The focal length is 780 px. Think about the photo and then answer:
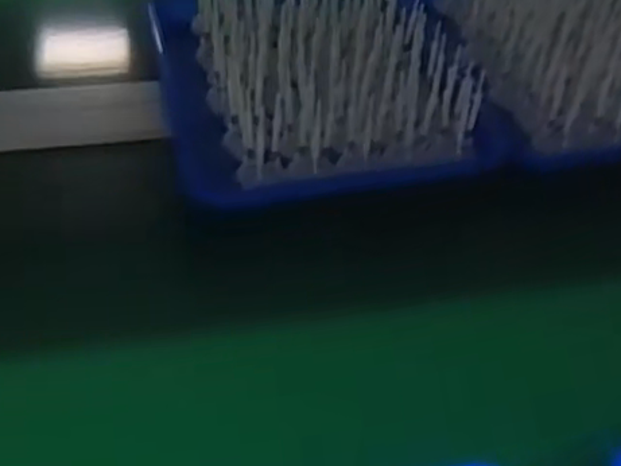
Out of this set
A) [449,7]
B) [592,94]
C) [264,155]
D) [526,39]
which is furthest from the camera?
[449,7]

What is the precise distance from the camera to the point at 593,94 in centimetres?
63.9

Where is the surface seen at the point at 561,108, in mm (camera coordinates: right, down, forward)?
(199, -99, 638)

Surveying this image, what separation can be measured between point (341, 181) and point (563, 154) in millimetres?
186

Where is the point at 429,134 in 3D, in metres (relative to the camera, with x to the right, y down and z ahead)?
(0.090, -0.075, 0.605)

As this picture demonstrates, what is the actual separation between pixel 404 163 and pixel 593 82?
17.1 centimetres

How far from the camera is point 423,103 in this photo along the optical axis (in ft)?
2.00

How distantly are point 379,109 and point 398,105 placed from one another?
0.050 feet

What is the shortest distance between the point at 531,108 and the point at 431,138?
0.11 metres

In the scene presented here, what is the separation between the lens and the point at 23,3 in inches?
47.18

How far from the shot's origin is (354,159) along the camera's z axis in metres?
0.60

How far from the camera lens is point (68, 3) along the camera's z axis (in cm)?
123.7

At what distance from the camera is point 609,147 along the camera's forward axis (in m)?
0.65

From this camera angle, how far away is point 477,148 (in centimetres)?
61.6

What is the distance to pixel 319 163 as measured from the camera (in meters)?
0.59

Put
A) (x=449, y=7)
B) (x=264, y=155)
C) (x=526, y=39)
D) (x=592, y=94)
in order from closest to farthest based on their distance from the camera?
(x=264, y=155) < (x=592, y=94) < (x=526, y=39) < (x=449, y=7)

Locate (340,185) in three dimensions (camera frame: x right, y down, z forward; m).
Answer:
(0.022, -0.036, 0.599)

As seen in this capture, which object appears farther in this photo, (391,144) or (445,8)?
(445,8)

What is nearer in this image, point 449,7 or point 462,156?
point 462,156

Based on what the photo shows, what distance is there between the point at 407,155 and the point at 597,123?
165 mm

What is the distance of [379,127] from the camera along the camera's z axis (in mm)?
602

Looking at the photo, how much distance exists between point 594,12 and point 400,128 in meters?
0.25
